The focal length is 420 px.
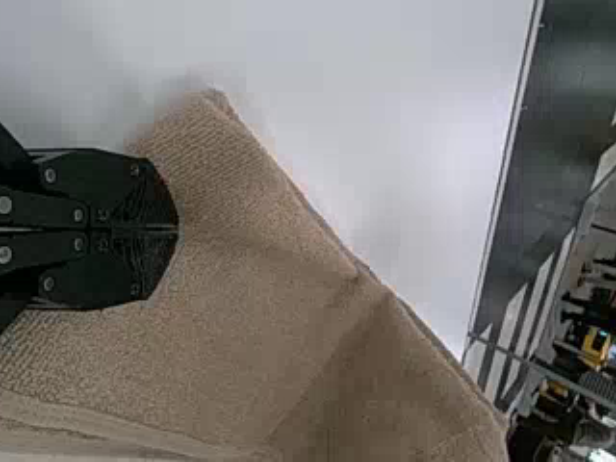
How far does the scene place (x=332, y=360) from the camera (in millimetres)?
296

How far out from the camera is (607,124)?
16.747 ft

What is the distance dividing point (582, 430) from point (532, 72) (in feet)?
21.052

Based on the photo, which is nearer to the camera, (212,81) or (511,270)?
(212,81)

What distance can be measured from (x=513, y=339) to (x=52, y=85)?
557.0cm

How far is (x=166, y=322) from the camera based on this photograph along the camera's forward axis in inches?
7.90

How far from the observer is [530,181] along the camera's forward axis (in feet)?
11.771

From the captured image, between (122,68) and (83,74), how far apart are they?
1.5 cm

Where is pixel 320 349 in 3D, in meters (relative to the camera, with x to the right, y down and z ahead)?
(0.009, 0.081, 0.286)

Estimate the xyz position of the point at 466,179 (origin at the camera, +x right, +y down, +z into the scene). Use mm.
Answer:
(174, -56, 453)

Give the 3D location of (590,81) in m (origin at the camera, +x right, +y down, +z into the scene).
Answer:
(2.744, -1.453, 3.960)

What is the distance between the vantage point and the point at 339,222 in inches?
12.24

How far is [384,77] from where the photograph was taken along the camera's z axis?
292mm

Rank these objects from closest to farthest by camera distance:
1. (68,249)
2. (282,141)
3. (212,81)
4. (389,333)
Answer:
(68,249)
(212,81)
(282,141)
(389,333)

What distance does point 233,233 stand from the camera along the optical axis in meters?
0.215

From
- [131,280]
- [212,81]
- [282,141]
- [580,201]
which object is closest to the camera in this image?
[131,280]

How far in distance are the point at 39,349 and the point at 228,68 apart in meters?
0.147

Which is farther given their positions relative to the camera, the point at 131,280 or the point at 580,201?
the point at 580,201

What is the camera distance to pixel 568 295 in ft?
21.166

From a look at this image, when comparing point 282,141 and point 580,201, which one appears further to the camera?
point 580,201

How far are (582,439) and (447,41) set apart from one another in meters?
8.375

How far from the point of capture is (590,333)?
265.84 inches

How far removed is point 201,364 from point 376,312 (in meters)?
0.127
